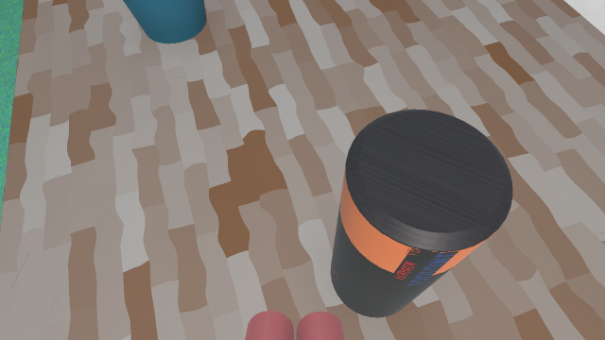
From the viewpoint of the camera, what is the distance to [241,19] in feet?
1.19

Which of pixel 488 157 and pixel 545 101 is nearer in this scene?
pixel 488 157

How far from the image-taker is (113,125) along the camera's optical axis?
11.67 inches

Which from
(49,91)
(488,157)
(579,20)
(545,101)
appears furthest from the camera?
(579,20)

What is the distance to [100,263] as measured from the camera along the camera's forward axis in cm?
23.7

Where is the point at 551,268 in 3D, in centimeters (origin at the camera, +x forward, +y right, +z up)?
(22.7, 15.8, -6.3)

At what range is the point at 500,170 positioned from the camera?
0.11 m

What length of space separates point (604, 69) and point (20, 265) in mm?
483

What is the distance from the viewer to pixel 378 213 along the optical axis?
10.7 centimetres

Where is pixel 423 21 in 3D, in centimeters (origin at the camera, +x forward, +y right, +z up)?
(35.2, 12.0, 14.7)

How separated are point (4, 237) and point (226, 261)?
0.16 m

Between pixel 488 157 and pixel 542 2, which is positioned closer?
pixel 488 157

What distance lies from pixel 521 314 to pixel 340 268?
12.5 cm

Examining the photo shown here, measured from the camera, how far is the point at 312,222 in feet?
0.81

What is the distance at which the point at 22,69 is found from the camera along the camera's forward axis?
33.3 centimetres

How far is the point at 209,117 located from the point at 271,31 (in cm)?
11.6

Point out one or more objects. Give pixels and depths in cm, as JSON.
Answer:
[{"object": "can", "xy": [413, 207], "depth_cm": 10.6}]

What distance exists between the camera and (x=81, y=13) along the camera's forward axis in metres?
0.37
